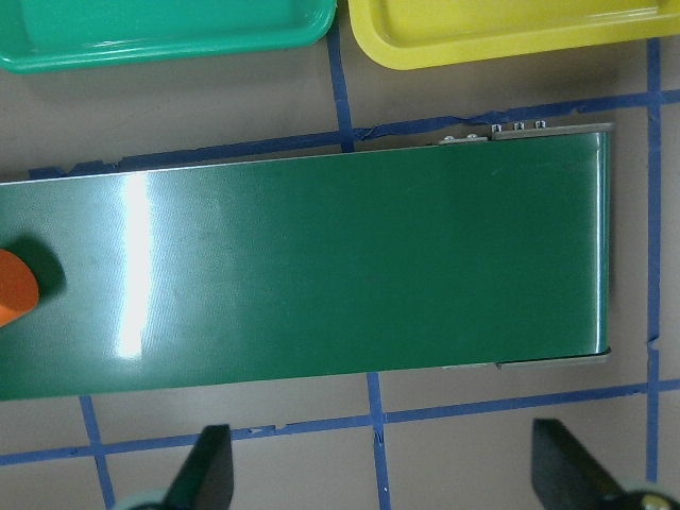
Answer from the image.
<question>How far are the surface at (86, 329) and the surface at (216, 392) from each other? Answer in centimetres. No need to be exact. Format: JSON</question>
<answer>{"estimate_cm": 13}</answer>
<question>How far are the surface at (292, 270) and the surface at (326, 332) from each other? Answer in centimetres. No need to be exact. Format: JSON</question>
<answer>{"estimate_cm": 5}</answer>
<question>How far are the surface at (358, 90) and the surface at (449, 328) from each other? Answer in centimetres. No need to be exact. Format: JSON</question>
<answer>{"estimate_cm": 19}</answer>
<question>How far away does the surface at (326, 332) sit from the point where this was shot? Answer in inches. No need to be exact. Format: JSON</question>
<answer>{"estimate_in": 13}</answer>
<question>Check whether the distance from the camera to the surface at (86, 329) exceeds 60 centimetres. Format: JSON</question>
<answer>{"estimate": false}</answer>
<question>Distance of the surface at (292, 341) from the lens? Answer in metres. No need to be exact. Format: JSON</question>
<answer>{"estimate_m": 0.33}</answer>
